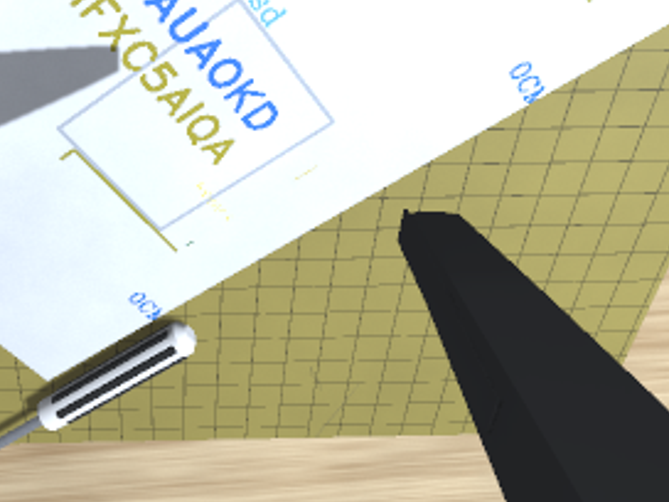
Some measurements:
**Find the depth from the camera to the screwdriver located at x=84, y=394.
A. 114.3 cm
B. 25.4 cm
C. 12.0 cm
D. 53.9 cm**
B

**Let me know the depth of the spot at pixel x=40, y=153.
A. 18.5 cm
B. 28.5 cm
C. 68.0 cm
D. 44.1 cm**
A

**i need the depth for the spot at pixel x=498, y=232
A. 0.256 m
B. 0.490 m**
A

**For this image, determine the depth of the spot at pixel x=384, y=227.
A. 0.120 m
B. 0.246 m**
B

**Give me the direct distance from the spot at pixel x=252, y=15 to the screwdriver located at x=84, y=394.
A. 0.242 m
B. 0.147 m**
B

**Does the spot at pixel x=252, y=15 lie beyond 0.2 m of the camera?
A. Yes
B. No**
B

